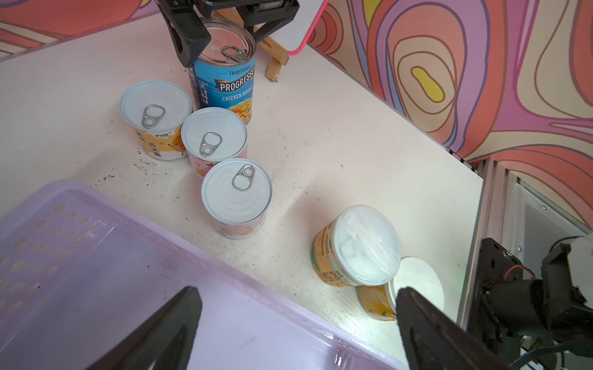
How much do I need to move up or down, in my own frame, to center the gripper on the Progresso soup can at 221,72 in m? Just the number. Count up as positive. +0.085
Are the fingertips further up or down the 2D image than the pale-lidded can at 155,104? down
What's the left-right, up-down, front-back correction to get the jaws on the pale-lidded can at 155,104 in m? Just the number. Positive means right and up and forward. (-0.169, +0.053, +0.196)
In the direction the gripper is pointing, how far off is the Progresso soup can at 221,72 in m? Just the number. 0.205
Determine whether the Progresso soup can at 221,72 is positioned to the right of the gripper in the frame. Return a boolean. false
